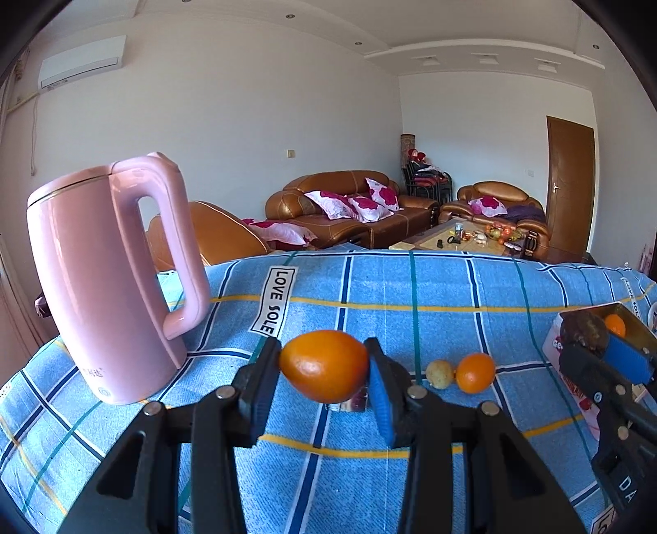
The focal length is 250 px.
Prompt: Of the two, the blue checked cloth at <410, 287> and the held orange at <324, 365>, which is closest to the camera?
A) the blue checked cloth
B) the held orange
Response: B

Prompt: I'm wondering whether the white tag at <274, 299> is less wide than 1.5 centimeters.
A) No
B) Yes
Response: A

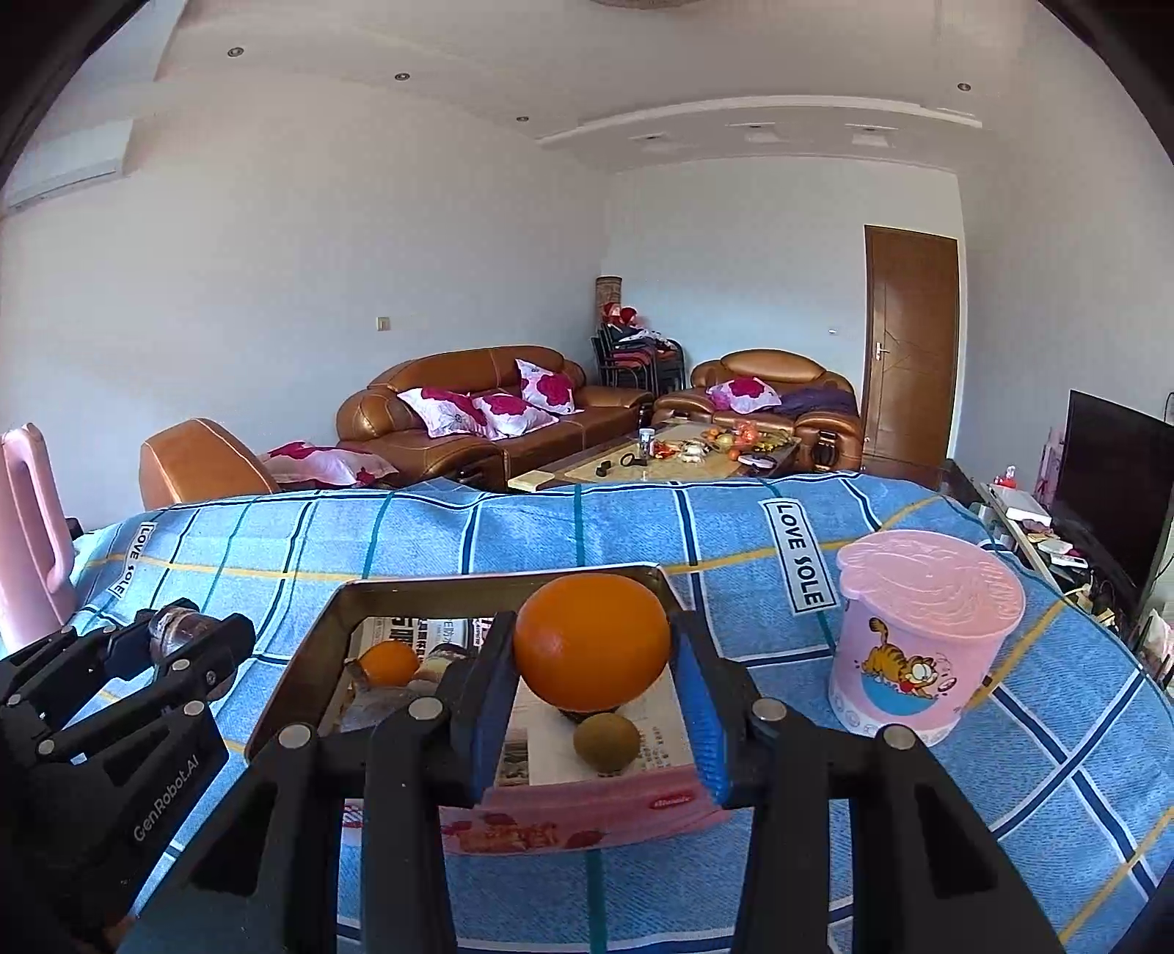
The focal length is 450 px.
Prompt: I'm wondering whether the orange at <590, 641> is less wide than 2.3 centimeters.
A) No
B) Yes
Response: A

